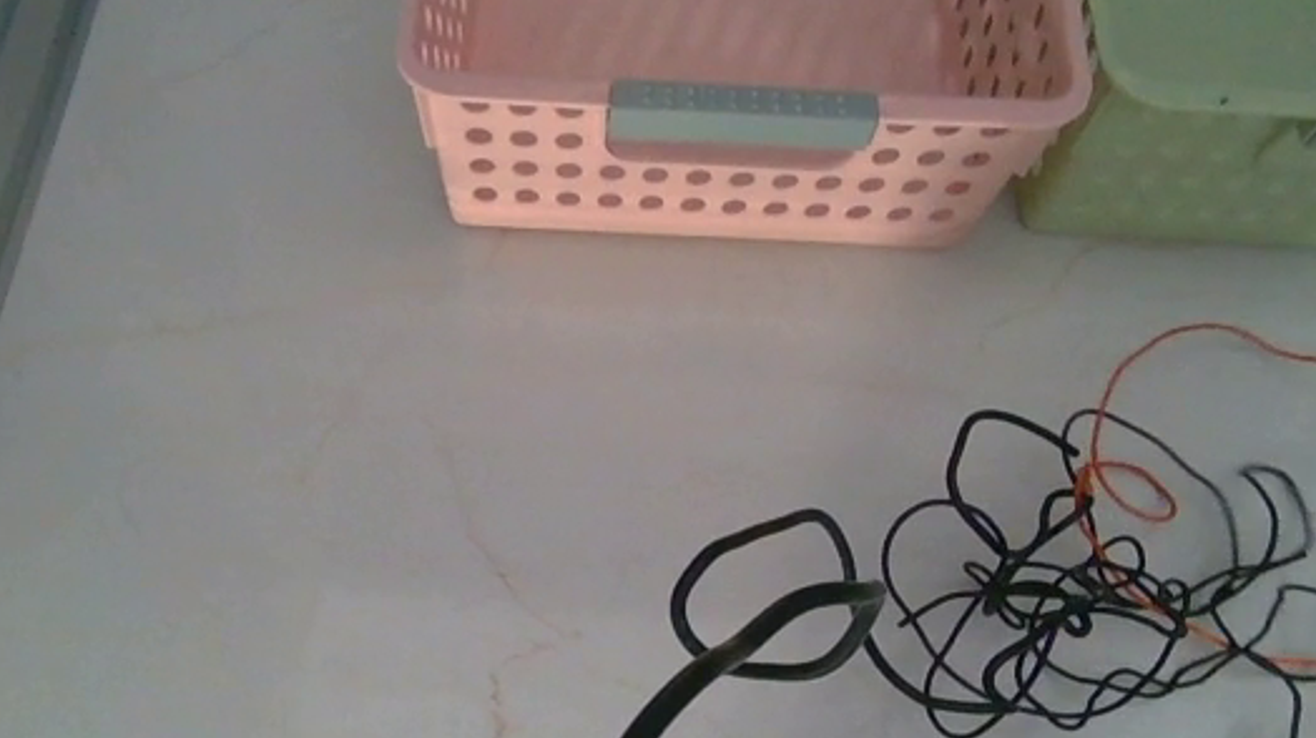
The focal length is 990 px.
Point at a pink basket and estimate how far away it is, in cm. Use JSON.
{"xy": [917, 74], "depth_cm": 39.2}
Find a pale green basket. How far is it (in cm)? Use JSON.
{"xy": [1224, 129], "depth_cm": 29.9}
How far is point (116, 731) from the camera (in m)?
0.305
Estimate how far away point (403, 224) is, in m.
0.373
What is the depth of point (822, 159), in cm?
31.5
